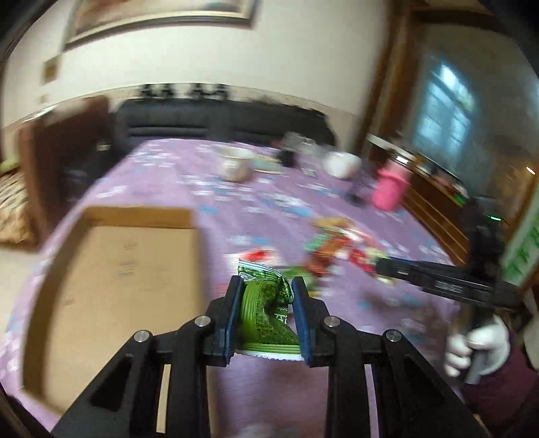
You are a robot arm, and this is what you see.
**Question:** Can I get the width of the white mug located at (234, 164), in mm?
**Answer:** 78 mm, roughly.

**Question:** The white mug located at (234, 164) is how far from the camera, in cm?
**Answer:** Close to 43.7 cm.

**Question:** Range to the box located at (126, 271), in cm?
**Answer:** About 21.8 cm.

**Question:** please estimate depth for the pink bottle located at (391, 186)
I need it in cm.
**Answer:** Depth: 47.3 cm.

